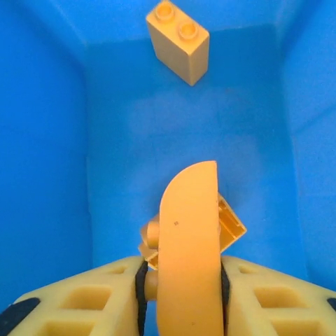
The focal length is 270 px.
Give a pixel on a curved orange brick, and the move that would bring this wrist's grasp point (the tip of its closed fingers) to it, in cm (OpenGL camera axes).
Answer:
[190, 238], offset (0.2, 1.3, 1.0)

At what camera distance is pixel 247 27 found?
16.9cm

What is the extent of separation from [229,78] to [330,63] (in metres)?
0.069

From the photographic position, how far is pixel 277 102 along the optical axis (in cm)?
16.5

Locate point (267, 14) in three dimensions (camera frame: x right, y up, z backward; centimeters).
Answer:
(5.9, 9.2, -15.9)

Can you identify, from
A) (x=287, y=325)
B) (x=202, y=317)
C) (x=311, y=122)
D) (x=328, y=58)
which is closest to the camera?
(x=287, y=325)

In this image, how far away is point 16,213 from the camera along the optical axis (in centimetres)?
10.9

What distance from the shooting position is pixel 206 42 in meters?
0.139

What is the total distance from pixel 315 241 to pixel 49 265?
13.2 centimetres

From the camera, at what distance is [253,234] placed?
0.159m

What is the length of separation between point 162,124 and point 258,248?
0.310ft

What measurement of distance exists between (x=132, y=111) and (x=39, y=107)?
60 mm

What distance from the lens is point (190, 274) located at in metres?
0.081

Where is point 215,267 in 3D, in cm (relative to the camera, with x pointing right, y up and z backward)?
(1.4, -3.0, -8.1)

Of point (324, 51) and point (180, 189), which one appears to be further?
point (324, 51)

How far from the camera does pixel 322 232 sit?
0.131 m

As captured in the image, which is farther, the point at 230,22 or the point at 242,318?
the point at 230,22

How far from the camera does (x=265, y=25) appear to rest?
0.166m
